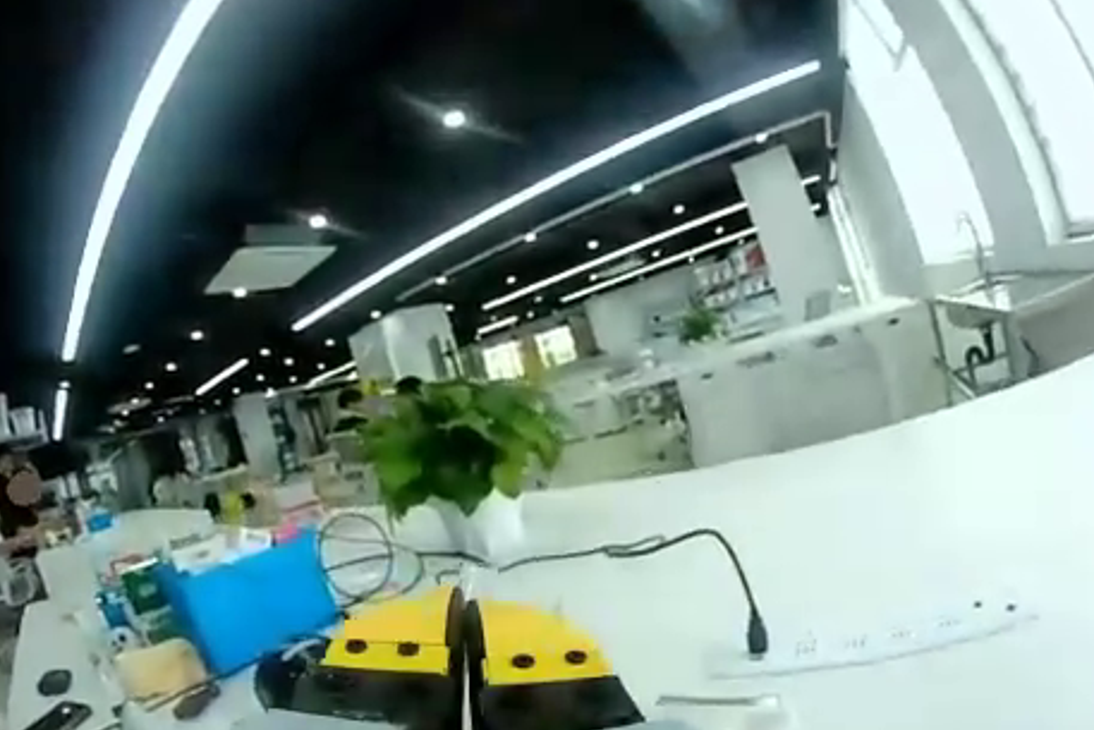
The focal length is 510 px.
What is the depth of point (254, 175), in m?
3.034
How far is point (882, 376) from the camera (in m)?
2.090
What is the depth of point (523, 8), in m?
2.255
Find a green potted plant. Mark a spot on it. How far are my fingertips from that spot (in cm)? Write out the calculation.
Where the fingertips would meet: at (531, 557), depth ≈ 12.8 cm
Green potted plant: at (456, 446), depth ≈ 77.2 cm
Ahead = object depth - fingertip depth = 77.2 - 12.8 = 64.4 cm
Right of the fingertips ≈ -6.2 cm
Down from the fingertips ≈ 9.2 cm
Straight-line distance = √(ahead² + right² + down²) = √(64.4² + (-6.2)² + 9.2²) = 65.3 cm
